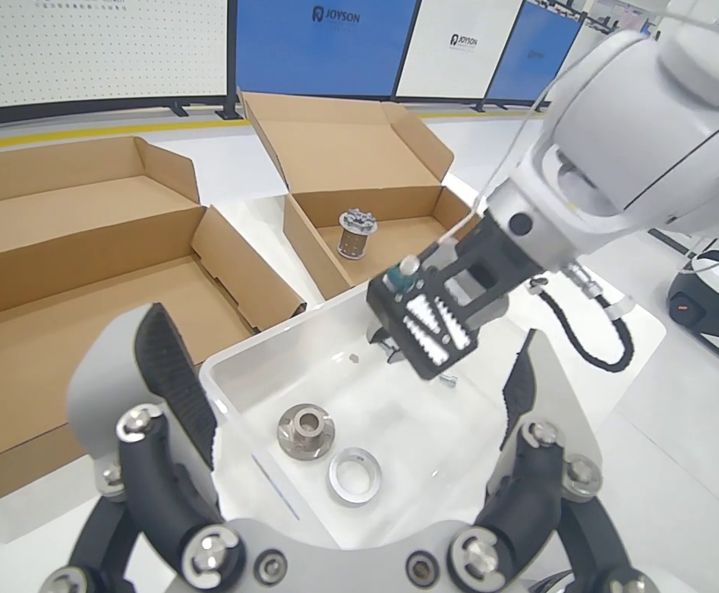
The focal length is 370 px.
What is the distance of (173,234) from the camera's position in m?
0.452

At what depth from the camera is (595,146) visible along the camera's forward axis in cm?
21.7

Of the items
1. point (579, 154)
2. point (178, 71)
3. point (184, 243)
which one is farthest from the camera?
point (178, 71)

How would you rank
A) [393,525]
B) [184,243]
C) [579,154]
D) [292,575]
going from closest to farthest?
[292,575] < [579,154] < [393,525] < [184,243]

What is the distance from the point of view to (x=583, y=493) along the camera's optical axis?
8.0cm

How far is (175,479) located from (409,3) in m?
2.689

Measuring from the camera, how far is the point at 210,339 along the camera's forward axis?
40.0cm

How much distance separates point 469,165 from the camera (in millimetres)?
2492

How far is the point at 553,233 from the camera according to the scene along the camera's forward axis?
0.751 feet

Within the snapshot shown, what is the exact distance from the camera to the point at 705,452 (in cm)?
120.2

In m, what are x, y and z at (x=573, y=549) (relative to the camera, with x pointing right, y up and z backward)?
(0.048, -0.056, -0.078)

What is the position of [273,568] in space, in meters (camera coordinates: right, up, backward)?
(-0.015, -0.048, -0.060)

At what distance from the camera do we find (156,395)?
86mm

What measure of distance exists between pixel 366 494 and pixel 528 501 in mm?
288

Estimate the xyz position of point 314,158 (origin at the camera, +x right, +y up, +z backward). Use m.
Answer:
(-0.075, 0.230, -0.611)

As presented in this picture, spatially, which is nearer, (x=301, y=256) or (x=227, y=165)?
(x=301, y=256)

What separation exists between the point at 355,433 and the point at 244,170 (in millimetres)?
1603

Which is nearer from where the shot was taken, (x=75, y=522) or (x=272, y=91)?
(x=75, y=522)

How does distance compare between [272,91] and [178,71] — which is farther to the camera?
[272,91]

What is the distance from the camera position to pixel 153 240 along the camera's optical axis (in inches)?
17.20

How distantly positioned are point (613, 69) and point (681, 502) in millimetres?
1390

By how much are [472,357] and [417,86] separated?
103.50 inches

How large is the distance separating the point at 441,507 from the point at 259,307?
0.277 metres
